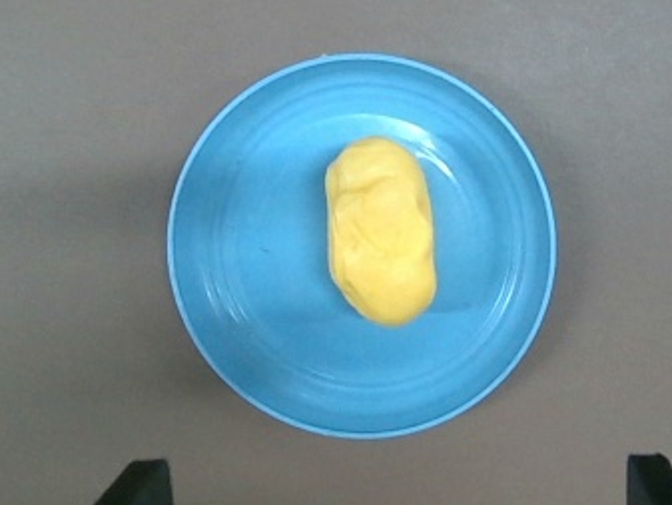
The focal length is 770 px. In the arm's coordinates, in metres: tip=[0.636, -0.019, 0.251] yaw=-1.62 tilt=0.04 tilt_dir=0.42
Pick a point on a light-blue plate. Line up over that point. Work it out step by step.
Light-blue plate: pixel (268, 316)
Going straight down, the gripper lands at: (432, 284)
Gap right in the image ≈ -0.088 m
Gap up in the image ≈ -0.025 m
Image right, in the arm's axes = (cos(yaw), sin(yaw)) = (cos(-1.62), sin(-1.62)) = (-0.049, -0.999)
Image up, in the arm's axes = (-sin(yaw), cos(yaw)) = (0.999, -0.049)
Move = gap right * image right + gap up * image up = -0.088 * (-0.049, -0.999) + (-0.025) * (0.999, -0.049) = (-0.021, 0.089) m
New position = tip + move = (0.636, -0.019) + (-0.021, 0.089) = (0.615, 0.070) m
Distance to move = sqrt((-0.021)^2 + 0.089^2) = 0.091 m
Lined up already (within 0.02 m)? 0.091 >= 0.02, so no
